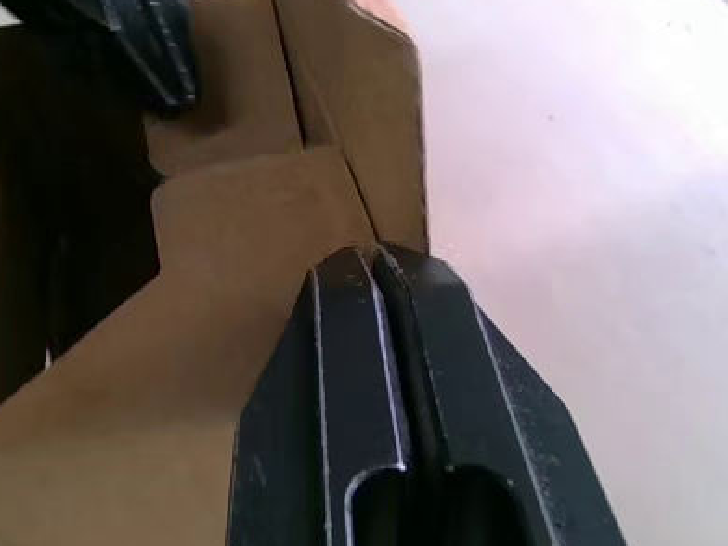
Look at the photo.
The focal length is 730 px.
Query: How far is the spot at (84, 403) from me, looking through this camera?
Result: around 3.6 in
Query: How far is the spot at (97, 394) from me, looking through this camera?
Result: around 3.6 in
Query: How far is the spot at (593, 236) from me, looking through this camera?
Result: around 7.5 in
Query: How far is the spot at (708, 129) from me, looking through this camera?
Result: around 8.3 in
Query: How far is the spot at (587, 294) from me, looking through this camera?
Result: around 7.1 in
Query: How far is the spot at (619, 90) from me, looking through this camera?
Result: around 8.7 in
